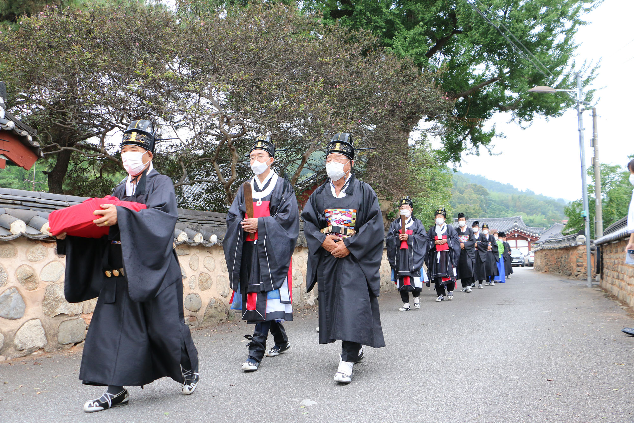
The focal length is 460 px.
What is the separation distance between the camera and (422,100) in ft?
43.0

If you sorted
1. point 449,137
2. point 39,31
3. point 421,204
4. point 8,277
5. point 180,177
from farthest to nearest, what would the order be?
point 421,204
point 449,137
point 180,177
point 39,31
point 8,277

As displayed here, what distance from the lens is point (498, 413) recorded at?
312 centimetres

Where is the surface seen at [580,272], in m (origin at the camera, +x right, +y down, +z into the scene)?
(10.89, 2.50, 19.08)

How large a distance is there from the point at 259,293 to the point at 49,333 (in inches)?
97.2

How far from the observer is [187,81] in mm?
9055

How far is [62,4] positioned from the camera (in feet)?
35.3

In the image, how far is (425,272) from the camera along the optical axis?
10.4m

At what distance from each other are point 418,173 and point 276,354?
12631mm

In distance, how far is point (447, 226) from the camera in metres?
11.5

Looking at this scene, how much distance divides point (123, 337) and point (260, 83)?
276 inches

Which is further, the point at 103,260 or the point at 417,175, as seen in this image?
the point at 417,175

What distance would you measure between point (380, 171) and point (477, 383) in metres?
9.49

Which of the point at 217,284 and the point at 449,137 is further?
the point at 449,137

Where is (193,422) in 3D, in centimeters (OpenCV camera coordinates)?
(-82, 140, 306)

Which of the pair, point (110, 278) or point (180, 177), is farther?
point (180, 177)

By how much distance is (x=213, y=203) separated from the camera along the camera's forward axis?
1395 cm

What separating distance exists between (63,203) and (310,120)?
5.78m

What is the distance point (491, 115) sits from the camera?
60.7 ft

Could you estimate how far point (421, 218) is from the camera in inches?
1113

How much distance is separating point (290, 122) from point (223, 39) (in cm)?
219

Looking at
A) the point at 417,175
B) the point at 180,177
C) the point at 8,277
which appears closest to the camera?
the point at 8,277

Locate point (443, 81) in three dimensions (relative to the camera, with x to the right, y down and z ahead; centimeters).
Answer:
(457, -468, 1667)
